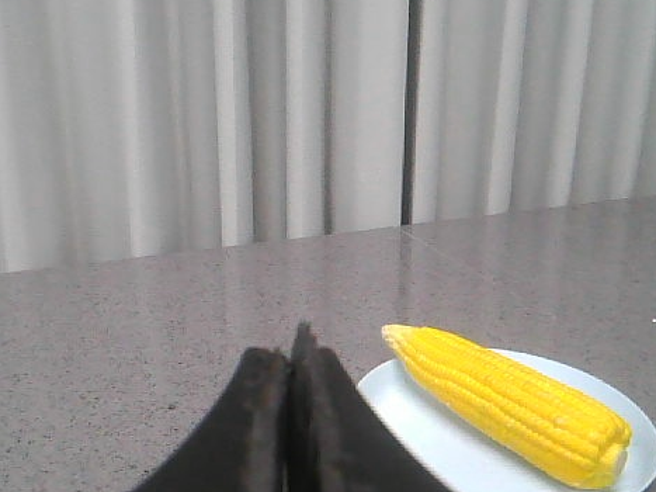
In the depth comparison of the spot at pixel x=278, y=167 and the plate at x=447, y=440, the closer one is the plate at x=447, y=440.
Along the camera's viewing axis, the spot at pixel x=386, y=131 is 0.872 m out.
When the spot at pixel x=4, y=343 and the spot at pixel x=454, y=146 are compared by distance to the camera, the closer is the spot at pixel x=4, y=343.
Measured point to point, the plate at x=447, y=440 and the spot at pixel x=386, y=131 are 0.507 m apart.
In camera coordinates, the spot at pixel x=371, y=356 has a depth of 0.558 m.
The spot at pixel x=278, y=92 appears at a camera distance of 0.815 m.
The spot at pixel x=552, y=106 is at a depth of 0.961 m.
